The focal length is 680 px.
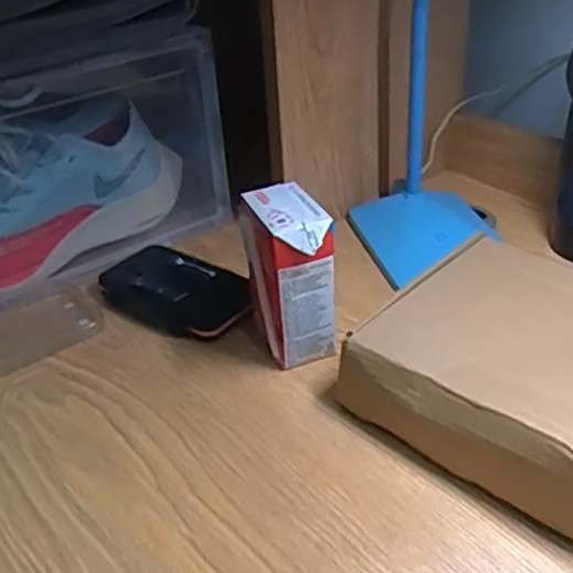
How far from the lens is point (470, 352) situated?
15.70 inches

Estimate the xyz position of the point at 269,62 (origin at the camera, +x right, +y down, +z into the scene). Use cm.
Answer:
(-1.3, -16.6, 50.0)

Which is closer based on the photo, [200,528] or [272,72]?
[200,528]

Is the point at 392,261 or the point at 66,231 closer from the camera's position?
the point at 66,231

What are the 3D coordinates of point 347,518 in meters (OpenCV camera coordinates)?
(0.032, 0.122, 0.361)

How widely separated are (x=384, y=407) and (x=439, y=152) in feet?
1.230

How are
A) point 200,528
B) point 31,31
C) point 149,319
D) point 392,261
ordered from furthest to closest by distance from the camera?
point 392,261 > point 149,319 > point 31,31 > point 200,528

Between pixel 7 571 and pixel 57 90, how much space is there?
31.2 cm

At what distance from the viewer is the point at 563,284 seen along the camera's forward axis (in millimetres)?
455

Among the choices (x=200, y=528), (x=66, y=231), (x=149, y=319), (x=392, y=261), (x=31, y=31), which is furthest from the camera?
(x=392, y=261)

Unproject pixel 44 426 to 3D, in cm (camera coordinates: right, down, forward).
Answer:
(-15.2, 8.8, 43.0)

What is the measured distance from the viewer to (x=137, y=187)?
0.587 m

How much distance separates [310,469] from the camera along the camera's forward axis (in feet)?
1.280

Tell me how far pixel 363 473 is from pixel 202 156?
1.077 feet

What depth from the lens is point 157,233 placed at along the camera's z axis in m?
0.600

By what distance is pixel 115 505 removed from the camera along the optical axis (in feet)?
1.244

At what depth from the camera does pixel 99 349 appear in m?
0.487

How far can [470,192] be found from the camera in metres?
0.651

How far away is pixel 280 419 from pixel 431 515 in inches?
4.27

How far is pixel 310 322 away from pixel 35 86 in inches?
9.65

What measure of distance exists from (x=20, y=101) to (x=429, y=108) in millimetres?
357

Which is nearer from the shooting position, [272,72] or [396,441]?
[396,441]

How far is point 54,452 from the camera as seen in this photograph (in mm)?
412
